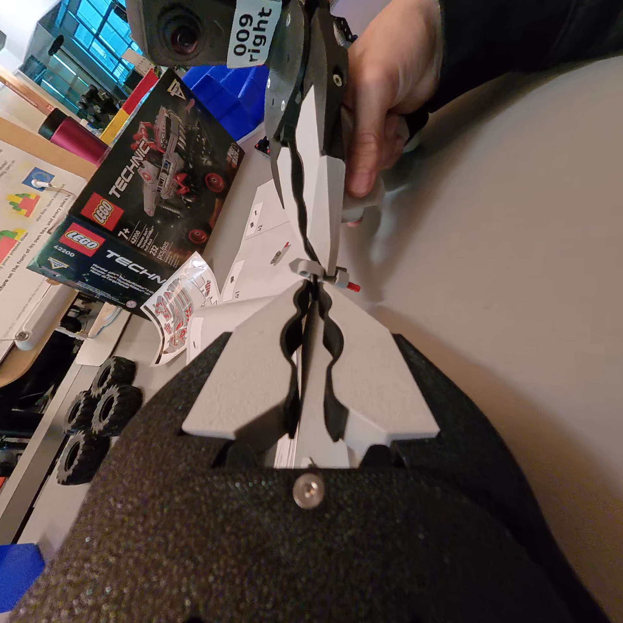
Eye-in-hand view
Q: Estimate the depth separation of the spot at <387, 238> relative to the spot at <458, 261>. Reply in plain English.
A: The distance from the camera to the spot at <387, 238> minus the distance to the spot at <458, 261> comes out to 3.9 centimetres.
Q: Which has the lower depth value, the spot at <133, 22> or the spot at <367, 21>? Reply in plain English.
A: Of the two, the spot at <133, 22> and the spot at <367, 21>, the one nearest the camera is the spot at <133, 22>.
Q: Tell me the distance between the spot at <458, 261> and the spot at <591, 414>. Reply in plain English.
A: The actual distance between the spot at <458, 261> and the spot at <591, 414> is close to 9.4 centimetres.
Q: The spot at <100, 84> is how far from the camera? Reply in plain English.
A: The photo places the spot at <100, 84> at a depth of 485.5 centimetres.
